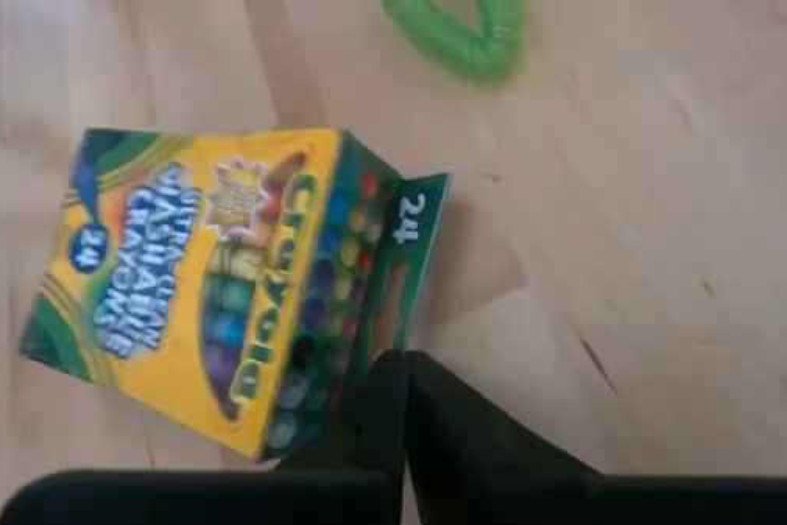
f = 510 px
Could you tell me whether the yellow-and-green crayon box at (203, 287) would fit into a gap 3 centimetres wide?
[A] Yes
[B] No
[B]
